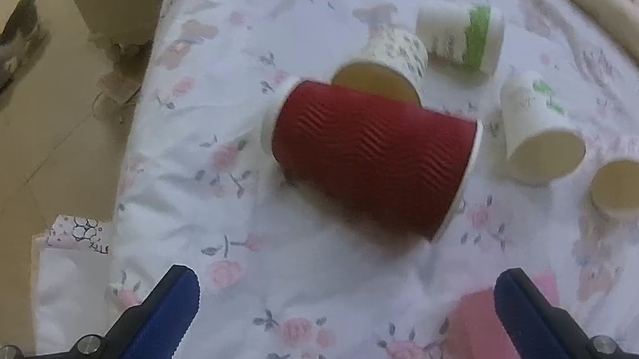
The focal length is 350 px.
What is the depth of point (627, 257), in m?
0.25
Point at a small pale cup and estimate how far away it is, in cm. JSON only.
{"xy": [624, 189], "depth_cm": 25.1}
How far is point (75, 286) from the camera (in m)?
0.44
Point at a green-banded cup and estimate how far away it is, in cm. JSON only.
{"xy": [460, 37], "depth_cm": 29.0}
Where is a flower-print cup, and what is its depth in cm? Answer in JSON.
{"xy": [389, 60], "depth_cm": 23.2}
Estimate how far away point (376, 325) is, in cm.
20.8
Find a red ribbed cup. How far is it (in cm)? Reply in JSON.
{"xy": [372, 158], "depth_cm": 19.7}
